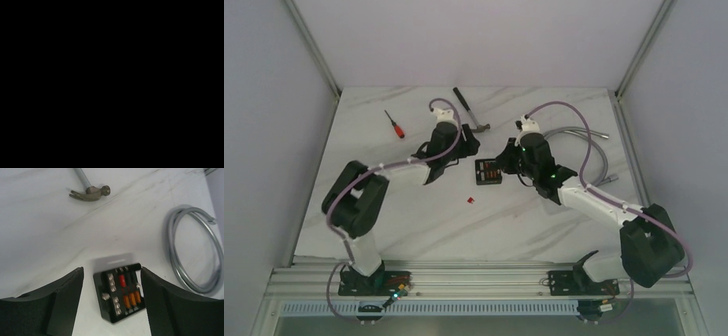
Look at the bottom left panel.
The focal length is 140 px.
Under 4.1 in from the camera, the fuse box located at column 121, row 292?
No
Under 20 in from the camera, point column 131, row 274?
Yes
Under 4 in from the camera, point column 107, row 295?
No
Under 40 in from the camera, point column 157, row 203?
Yes
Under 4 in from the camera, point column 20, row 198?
No
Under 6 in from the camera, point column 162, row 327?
Yes
